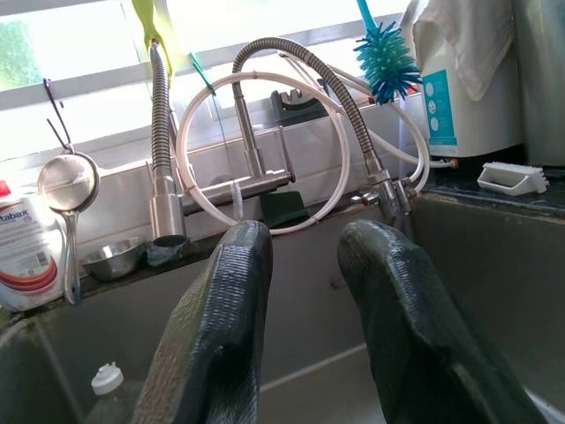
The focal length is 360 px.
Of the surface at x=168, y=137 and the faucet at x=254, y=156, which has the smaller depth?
The surface at x=168, y=137.
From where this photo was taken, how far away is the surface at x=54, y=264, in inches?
16.8 in, roughly.
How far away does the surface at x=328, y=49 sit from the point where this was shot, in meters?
0.566 m.
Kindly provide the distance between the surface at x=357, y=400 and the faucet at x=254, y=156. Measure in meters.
Approximately 0.350 m.
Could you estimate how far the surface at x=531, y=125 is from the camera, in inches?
It's 16.2 in away.
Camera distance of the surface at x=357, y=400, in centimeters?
45.7 cm from the camera.
